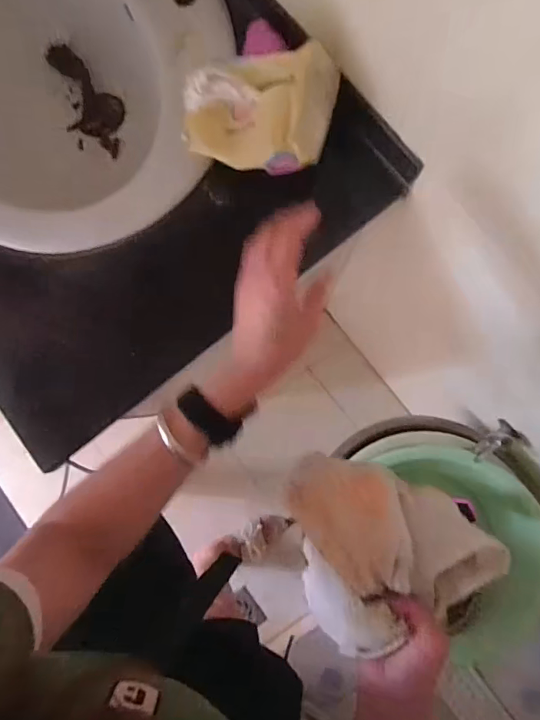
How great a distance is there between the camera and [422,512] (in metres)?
0.391

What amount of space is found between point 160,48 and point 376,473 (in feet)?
1.767

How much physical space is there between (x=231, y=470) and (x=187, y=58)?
101.8cm

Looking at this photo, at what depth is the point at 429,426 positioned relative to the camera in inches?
33.00

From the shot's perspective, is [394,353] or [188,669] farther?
[394,353]

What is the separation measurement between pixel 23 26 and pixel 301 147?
493 millimetres

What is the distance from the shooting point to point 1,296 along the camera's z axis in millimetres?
540

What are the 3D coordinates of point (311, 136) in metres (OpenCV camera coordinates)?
(0.039, -0.221, 0.489)

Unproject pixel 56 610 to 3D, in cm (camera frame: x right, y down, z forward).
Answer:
(-14.4, 17.0, 30.7)

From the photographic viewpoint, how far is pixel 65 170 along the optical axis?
64.3cm

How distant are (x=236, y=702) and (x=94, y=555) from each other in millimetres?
561

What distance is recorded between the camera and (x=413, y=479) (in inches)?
31.82

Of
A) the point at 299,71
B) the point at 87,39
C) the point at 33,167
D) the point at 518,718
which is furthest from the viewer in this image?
the point at 518,718

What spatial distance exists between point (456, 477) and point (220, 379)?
1.813 feet

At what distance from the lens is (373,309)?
1.222 meters

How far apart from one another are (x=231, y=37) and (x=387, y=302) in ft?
2.461

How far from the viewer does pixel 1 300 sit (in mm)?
542

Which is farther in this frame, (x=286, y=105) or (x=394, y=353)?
(x=394, y=353)

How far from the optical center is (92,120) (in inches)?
28.18

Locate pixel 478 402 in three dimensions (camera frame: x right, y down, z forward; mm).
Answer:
(333, 70, 817)

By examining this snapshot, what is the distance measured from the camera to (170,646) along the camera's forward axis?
2.370 ft

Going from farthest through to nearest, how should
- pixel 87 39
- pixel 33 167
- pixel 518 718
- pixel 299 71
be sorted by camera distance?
pixel 518 718
pixel 87 39
pixel 33 167
pixel 299 71

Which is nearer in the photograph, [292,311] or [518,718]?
[292,311]
